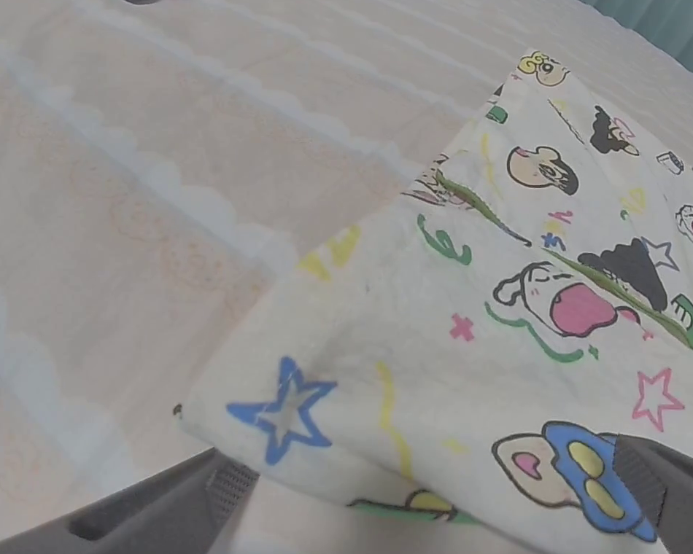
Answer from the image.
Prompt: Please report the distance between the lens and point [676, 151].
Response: 10.8 inches

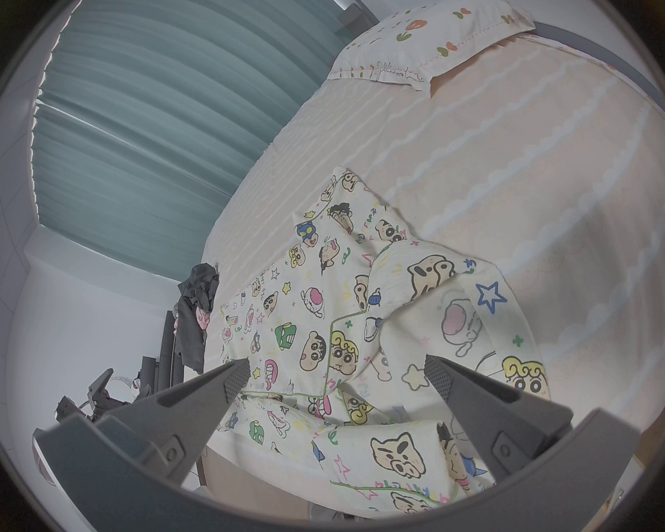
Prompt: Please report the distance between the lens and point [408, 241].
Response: 7.1 inches

